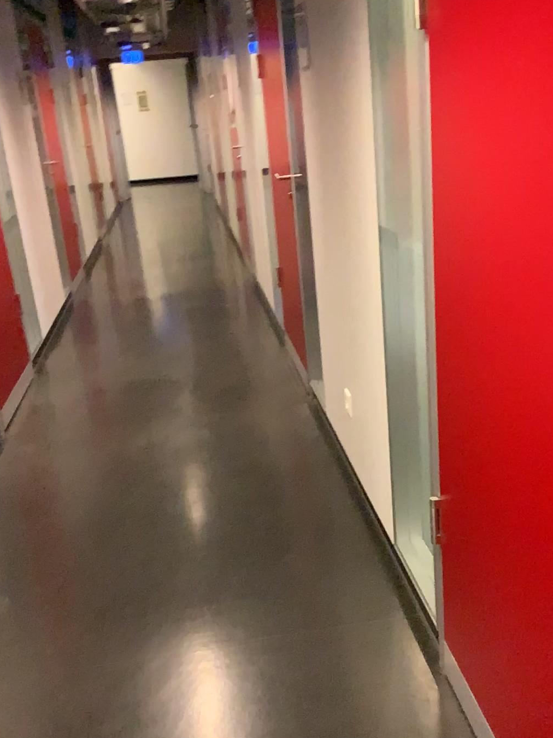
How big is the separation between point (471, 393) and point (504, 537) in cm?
29

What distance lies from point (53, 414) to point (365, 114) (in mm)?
2623

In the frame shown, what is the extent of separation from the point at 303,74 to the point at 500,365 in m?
1.76

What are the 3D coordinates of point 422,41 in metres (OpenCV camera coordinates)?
(0.31, -0.70, 1.91)

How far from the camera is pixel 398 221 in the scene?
2289 mm

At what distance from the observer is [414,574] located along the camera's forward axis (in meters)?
2.49

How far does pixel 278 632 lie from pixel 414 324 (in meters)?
0.95

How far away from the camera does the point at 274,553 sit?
2876 millimetres

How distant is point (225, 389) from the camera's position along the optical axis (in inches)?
182

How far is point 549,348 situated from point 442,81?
635 mm

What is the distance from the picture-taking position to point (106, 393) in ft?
15.6

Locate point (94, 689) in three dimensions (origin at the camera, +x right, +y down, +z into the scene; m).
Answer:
(-0.48, 0.84, 2.26)

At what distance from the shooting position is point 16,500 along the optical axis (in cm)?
350

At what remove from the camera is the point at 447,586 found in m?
2.03

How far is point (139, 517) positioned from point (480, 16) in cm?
230

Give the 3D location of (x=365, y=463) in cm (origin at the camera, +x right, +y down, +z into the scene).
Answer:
(29, 31, 281)

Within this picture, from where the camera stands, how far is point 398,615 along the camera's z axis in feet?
8.06

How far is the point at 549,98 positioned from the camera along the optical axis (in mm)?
1190
